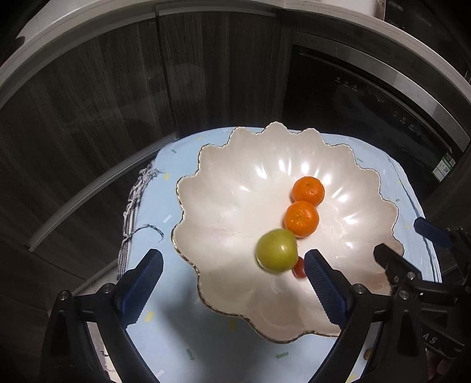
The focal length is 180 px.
[request] Judging by the image, how wide do you think the green fruit is? Reply in plain English.
[reply] To grasp the green fruit, the gripper must open about 4.4 centimetres.
[request] What's the depth of the green fruit in this frame? Reply in plain English.
[reply] The green fruit has a depth from the camera of 16.6 centimetres.
[request] So how far away from us is the scalloped bowl in this picture? Reply in plain English.
[reply] The estimated depth of the scalloped bowl from the camera is 25.1 centimetres.
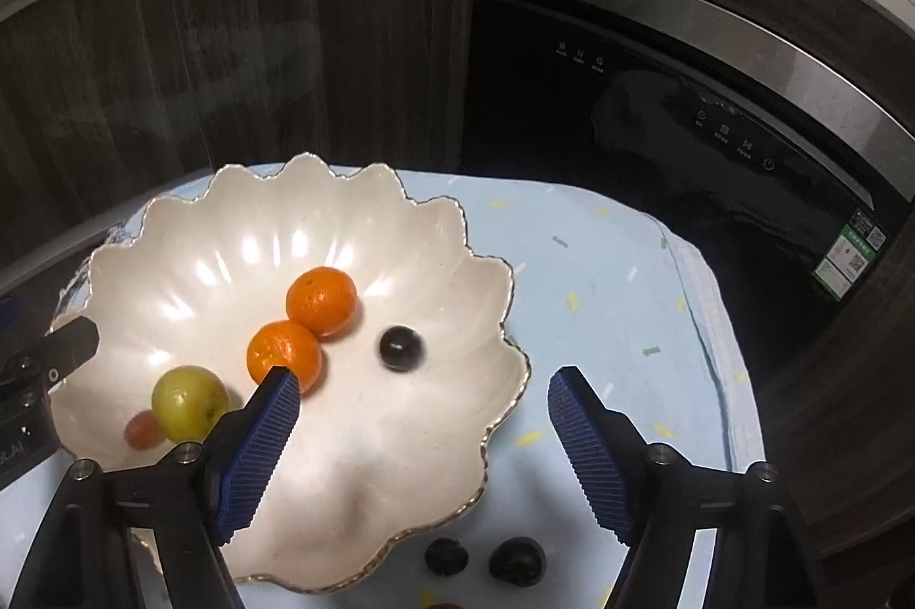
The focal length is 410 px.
[request] Judging by the image, how wide do you think the dark plum is? Reply in plain English.
[reply] To grasp the dark plum, the gripper must open about 2.8 centimetres.
[request] What's the depth of the green fruit in this frame? Reply in plain English.
[reply] The green fruit has a depth from the camera of 17.4 centimetres.
[request] So how far away from us is the small red tomato in this picture? Reply in plain English.
[reply] The estimated depth of the small red tomato from the camera is 17.8 centimetres.
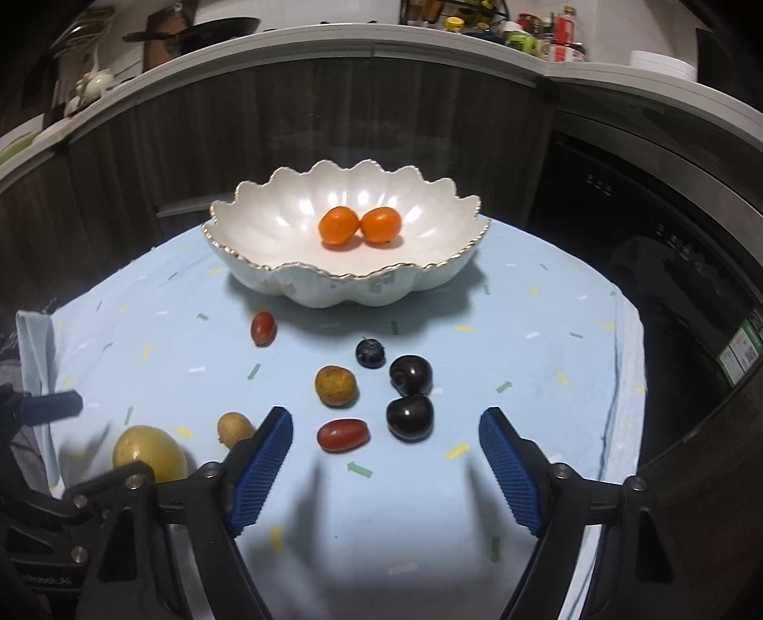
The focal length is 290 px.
[request] Judging by the image, how wide do you think the brown longan is? Reply in plain English.
[reply] To grasp the brown longan, the gripper must open about 2.6 centimetres.
[request] What's the depth of the brown longan in this frame? Reply in plain English.
[reply] The brown longan has a depth from the camera of 17.3 centimetres.
